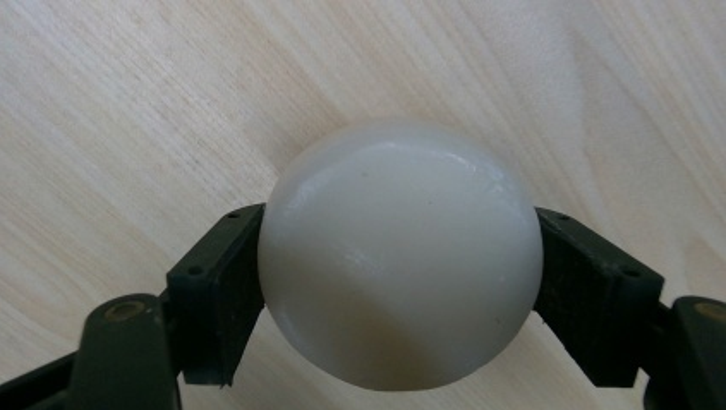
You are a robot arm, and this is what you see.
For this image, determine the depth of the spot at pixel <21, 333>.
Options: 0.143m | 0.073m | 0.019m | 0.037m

0.143m

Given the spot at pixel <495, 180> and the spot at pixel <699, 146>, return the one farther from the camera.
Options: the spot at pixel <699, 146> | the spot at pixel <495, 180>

the spot at pixel <699, 146>

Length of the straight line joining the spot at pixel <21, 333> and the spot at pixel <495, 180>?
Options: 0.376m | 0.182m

0.182m

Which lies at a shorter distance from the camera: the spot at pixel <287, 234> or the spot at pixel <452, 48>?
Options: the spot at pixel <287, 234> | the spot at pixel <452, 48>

the spot at pixel <287, 234>

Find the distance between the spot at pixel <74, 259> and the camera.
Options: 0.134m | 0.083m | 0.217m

0.134m

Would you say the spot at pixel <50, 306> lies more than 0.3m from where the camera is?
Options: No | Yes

No

